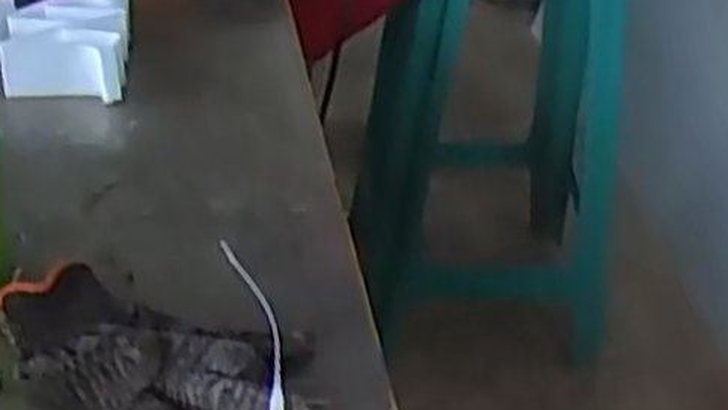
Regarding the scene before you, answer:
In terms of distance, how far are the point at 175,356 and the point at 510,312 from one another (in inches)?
51.50

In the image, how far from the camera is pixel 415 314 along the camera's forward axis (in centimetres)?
173.9

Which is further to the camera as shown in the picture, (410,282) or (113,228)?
(410,282)

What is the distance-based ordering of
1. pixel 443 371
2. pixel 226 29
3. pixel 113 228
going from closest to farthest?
pixel 113 228, pixel 226 29, pixel 443 371

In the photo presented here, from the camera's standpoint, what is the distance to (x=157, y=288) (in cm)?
65.6

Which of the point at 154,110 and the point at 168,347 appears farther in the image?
the point at 154,110

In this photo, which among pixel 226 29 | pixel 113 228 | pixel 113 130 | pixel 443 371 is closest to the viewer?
pixel 113 228

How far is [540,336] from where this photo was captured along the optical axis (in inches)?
71.41

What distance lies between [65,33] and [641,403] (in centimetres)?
117.6

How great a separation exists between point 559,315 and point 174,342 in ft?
4.532

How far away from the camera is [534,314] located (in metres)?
1.838

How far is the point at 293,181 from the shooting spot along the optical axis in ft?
2.465

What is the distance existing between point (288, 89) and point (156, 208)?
17.3 centimetres

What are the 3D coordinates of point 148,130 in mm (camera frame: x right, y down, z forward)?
(-157, -55, 808)

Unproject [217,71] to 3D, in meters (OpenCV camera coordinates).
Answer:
(-0.113, -0.103, 0.860)

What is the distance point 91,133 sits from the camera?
0.818 meters

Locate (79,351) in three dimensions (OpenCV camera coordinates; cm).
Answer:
(-14.8, 7.6, 57.2)

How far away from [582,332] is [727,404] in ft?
0.898

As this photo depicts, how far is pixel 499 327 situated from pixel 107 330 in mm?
1271

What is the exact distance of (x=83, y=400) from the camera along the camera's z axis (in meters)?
0.556

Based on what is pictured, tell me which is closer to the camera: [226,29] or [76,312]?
[76,312]

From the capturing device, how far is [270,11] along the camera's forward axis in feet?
3.334

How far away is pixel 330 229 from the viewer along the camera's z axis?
2.302ft
